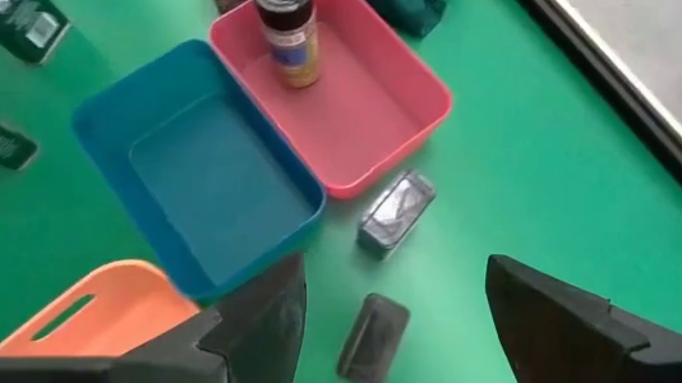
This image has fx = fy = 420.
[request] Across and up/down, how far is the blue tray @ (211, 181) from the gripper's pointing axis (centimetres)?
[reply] left by 14.5 centimetres, down by 6.1 centimetres
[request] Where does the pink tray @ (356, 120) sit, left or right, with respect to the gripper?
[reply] left
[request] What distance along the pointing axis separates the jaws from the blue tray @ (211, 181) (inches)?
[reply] 10.2 inches
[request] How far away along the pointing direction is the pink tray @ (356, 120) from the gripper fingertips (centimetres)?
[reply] 30.1 centimetres
